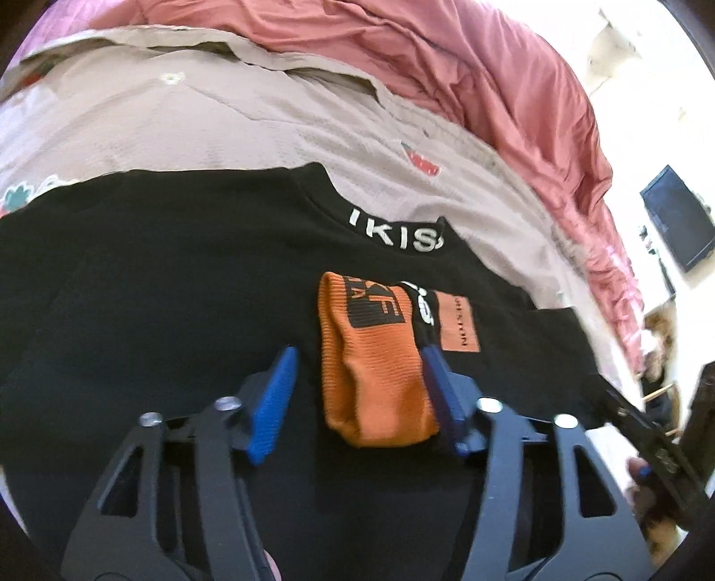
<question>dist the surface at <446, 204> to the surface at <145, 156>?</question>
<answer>About 281 mm apart.</answer>
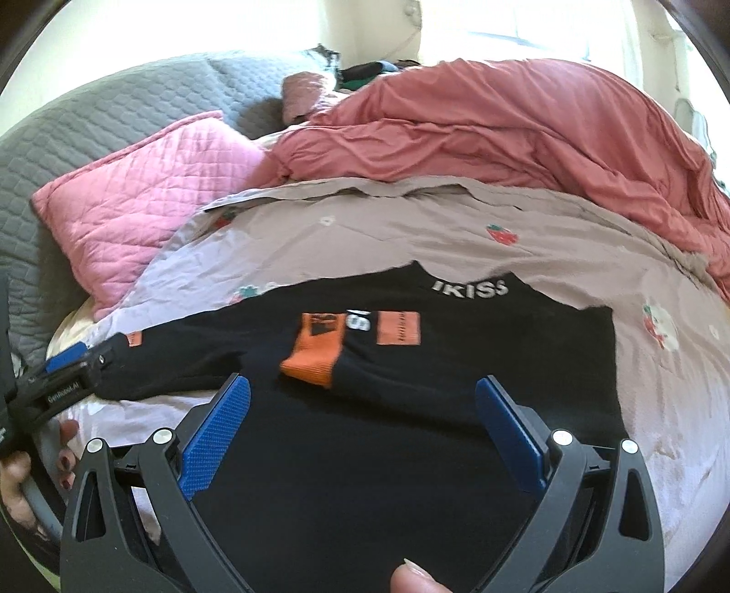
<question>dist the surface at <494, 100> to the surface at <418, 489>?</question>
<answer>About 664 mm apart.</answer>
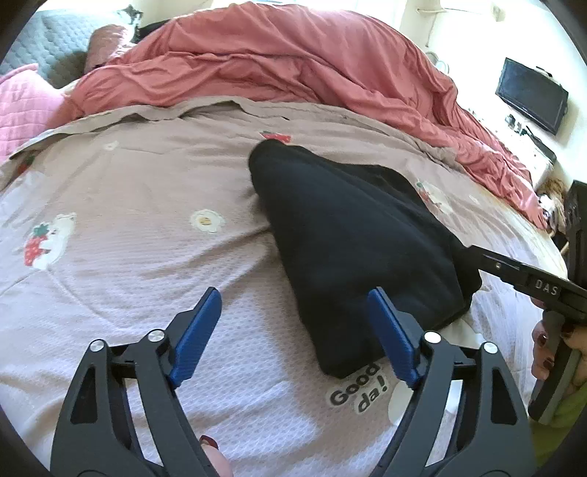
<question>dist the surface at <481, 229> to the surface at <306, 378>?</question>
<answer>About 417 mm apart.</answer>
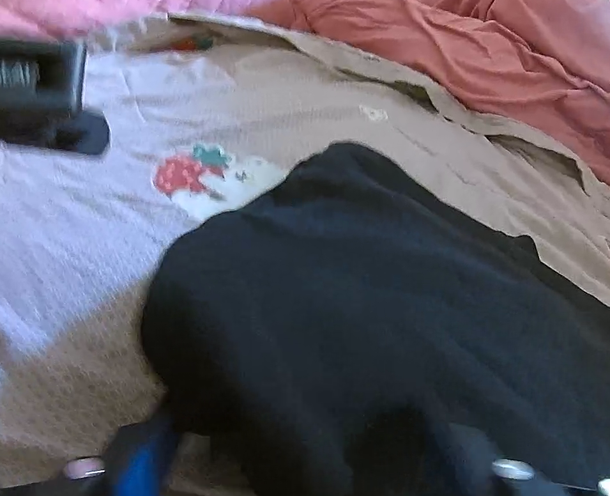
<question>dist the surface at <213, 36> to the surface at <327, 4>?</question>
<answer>About 262 mm apart.</answer>
